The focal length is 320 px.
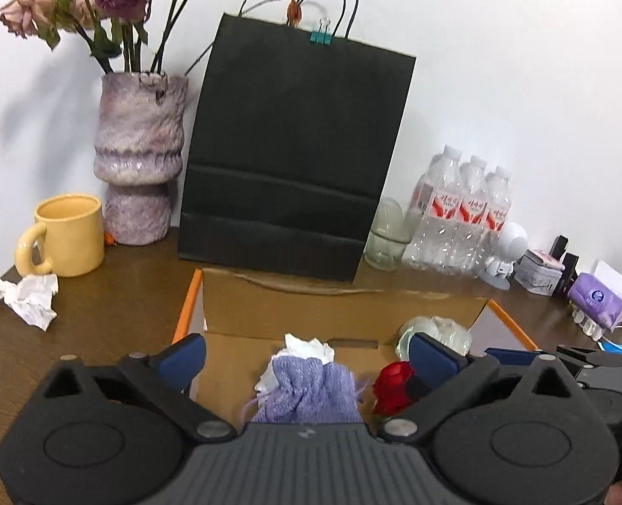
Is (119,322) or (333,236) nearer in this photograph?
(119,322)

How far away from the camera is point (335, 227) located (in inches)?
16.76

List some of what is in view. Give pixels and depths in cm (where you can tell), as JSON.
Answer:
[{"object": "purple knit pouch", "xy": [305, 392], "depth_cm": 20.1}, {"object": "black paper bag", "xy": [296, 162], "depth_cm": 38.6}, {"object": "red rose", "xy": [393, 388], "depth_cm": 22.6}, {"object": "iridescent clear packet", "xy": [433, 334]}]

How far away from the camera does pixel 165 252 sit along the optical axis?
416mm

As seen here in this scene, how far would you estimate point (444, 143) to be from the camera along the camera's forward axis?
508 millimetres

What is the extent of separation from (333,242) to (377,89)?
0.698 feet

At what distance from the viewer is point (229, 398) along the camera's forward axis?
233 millimetres

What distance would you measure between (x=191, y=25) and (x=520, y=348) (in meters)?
0.611

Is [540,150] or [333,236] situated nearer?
[333,236]

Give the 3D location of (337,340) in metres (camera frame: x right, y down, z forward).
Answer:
(0.028, 0.091, 0.321)

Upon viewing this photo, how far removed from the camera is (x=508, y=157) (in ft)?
1.734

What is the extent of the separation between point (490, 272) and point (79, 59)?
87.9 centimetres

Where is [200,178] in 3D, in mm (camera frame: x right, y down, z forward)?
(-137, -93, 373)

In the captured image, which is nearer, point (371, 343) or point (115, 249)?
point (371, 343)

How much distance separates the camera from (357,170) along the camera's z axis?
396 millimetres

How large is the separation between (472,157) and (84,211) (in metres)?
0.617

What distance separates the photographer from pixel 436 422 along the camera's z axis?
0.061m

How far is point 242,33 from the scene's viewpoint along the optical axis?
1.020 ft
